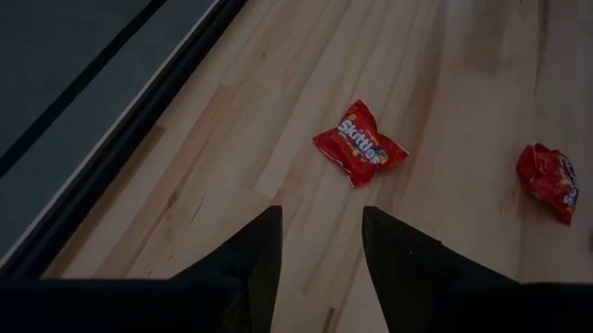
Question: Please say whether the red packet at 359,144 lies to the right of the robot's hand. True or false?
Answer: True

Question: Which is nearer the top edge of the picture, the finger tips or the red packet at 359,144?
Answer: The red packet at 359,144

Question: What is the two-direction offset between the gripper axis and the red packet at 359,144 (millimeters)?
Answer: Right by 51 millimeters, down by 25 millimeters

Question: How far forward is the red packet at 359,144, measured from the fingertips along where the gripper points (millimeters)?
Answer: About 198 millimeters

